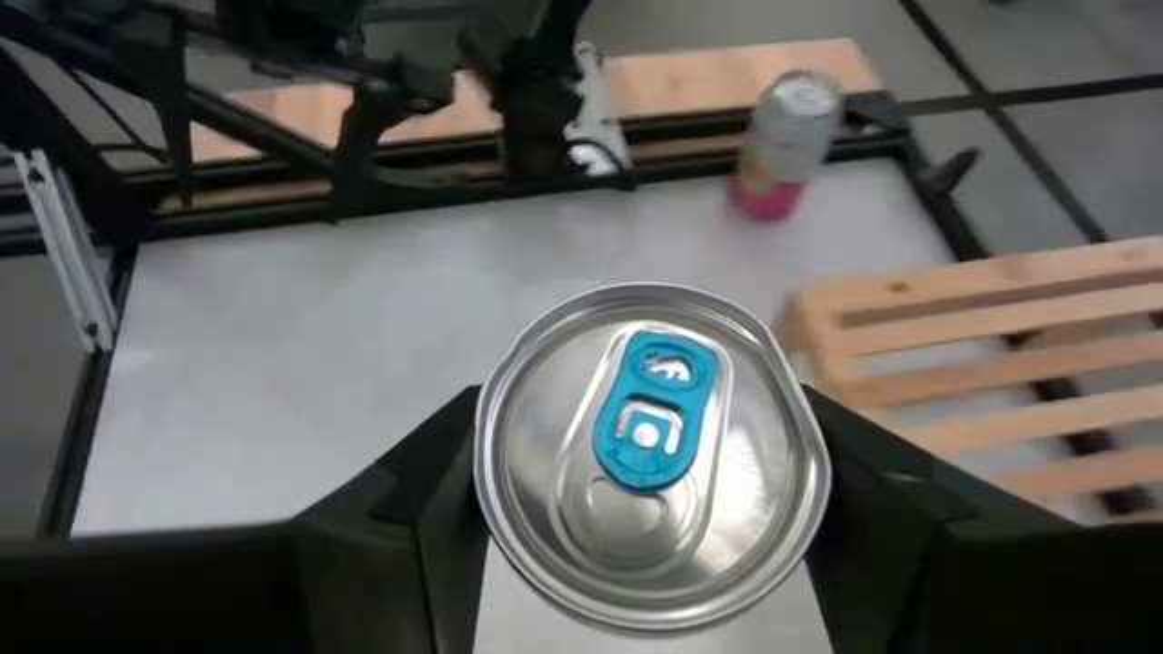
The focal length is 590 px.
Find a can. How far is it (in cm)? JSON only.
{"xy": [651, 471], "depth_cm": 8.6}
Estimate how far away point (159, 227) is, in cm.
52.5
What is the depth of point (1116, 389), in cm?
30.3
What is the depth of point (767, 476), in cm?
8.6
